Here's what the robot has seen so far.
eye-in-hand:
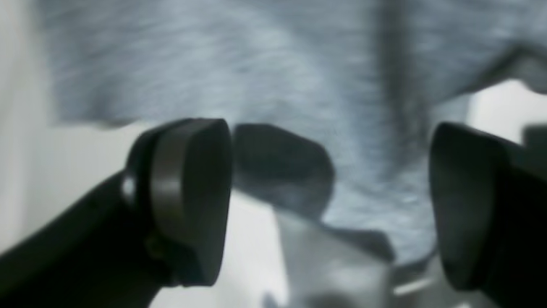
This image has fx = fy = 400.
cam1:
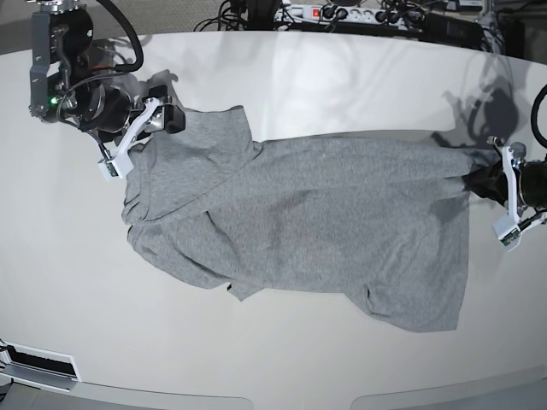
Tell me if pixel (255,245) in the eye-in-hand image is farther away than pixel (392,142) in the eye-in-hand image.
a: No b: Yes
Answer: b: Yes
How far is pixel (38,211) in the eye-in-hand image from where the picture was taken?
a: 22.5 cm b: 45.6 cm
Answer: a: 22.5 cm
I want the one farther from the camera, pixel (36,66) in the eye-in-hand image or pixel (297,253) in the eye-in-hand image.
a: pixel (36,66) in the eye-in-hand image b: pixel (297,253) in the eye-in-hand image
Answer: a: pixel (36,66) in the eye-in-hand image
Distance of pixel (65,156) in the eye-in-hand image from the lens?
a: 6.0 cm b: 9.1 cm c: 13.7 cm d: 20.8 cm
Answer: d: 20.8 cm
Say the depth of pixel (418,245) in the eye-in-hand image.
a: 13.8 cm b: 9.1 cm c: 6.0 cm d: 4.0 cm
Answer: a: 13.8 cm
